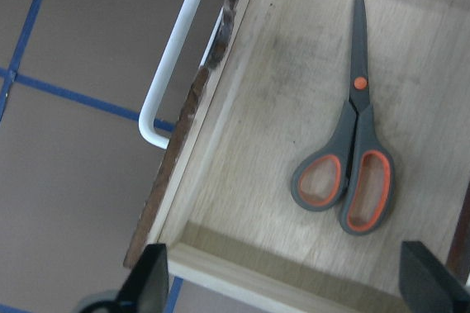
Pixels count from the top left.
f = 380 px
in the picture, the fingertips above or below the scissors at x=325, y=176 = below
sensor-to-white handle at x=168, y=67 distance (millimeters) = 285
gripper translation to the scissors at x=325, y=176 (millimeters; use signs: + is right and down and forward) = (45, -16, 140)
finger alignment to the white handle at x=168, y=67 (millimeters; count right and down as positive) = (-75, -100)
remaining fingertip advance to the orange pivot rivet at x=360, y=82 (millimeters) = 150
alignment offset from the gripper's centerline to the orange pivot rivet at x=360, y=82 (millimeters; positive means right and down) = (73, -89)
